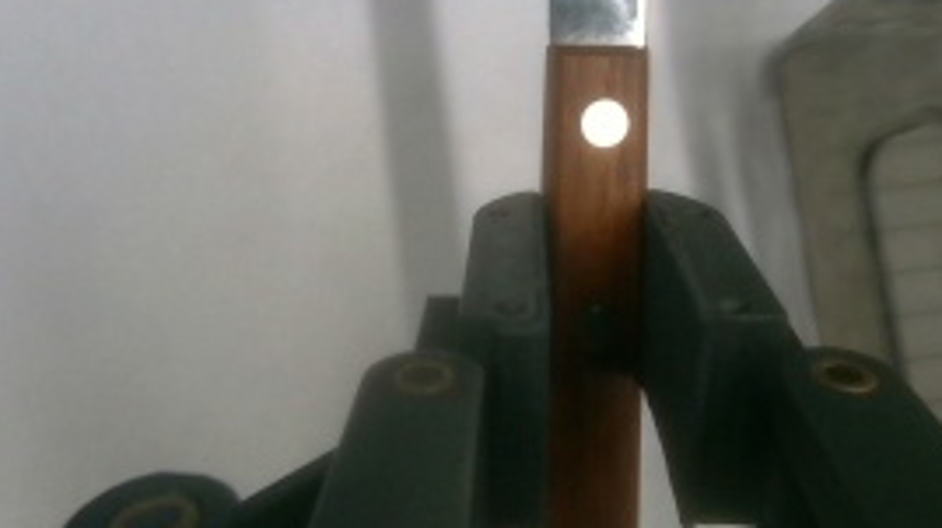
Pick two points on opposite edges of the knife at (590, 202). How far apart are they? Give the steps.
Physical span ≈ 1.1 cm
Opposite edges: (548, 201), (642, 204)
Apparent span = sqrt((642 - 548)^2 + (204 - 201)^2) = 94 px
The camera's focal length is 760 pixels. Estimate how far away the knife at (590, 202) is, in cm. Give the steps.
Distance from the camera = focal length * physical span / apparent span = 760 * 1.1 / 94 = 8.9 cm
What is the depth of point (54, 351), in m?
0.156
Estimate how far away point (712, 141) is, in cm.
18.2
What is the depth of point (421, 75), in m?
0.174
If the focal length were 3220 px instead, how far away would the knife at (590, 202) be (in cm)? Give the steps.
Distance from the camera = focal length * physical span / apparent span = 3220 * 1.1 / 94 = 37.7 cm
